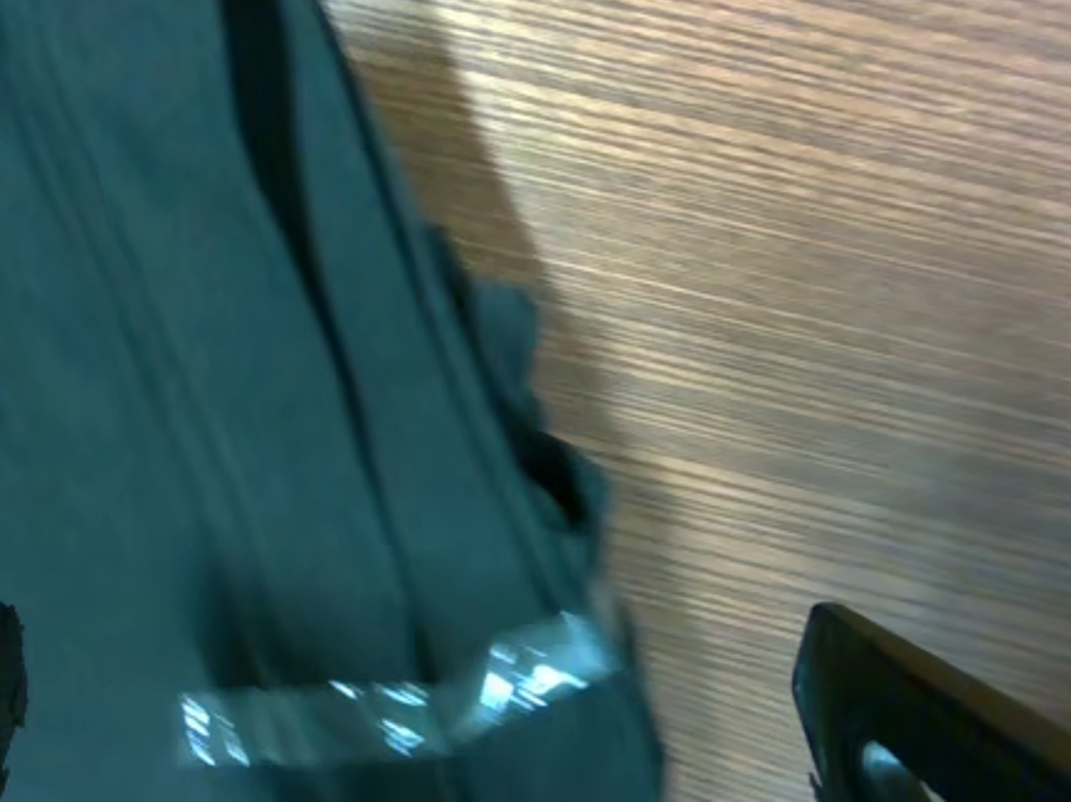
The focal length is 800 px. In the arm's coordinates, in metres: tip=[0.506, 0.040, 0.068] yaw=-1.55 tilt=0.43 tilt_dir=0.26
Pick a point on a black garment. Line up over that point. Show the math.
Black garment: pixel (77, 359)
Going straight down, the gripper lands at: (426, 585)
Offset right in the image ~ -0.054 m
Offset up in the image ~ 0.032 m
Image right, in the arm's axes = (cos(yaw), sin(yaw)) = (cos(-1.55), sin(-1.55)) = (0.021, -1.000)
Image up, in the arm's axes = (-sin(yaw), cos(yaw)) = (1.000, 0.021)
Move = offset right * image right + offset up * image up = -0.054 * (0.021, -1.000) + 0.032 * (1.000, 0.021) = (0.031, 0.055) m
New position = tip + move = (0.506, 0.040) + (0.031, 0.055) = (0.537, 0.095) m
Distance to move = sqrt(0.031**2 + 0.055**2) = 0.063 m
Lined up already (within 0.02 m)? 0.063 >= 0.02, so no
